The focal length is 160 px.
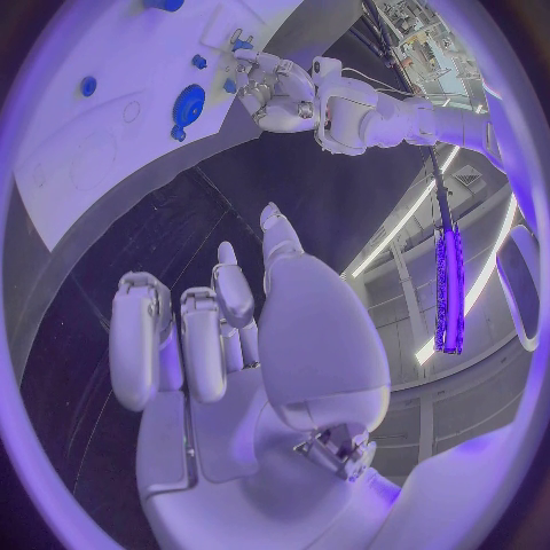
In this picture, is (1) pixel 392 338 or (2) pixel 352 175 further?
(1) pixel 392 338

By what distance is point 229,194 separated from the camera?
91.7cm

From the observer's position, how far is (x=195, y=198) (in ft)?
2.40

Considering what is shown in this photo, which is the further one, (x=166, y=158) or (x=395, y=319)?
(x=395, y=319)

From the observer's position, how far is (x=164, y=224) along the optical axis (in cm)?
62.1

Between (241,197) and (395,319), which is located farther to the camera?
(395,319)

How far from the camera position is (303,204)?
1.04 metres

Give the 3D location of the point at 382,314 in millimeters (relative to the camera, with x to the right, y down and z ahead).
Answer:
(2013, 581, 2321)

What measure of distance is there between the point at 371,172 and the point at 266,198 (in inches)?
33.08

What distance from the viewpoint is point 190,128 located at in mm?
224

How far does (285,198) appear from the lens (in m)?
1.01

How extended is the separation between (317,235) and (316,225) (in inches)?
2.79

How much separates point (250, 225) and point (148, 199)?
2.035 ft

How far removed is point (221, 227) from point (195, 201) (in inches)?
7.47

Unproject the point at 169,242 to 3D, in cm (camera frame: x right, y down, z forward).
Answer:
(-49.0, -12.4, 64.8)

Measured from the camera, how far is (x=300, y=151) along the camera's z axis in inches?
34.28

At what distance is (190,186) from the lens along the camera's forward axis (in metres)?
0.70
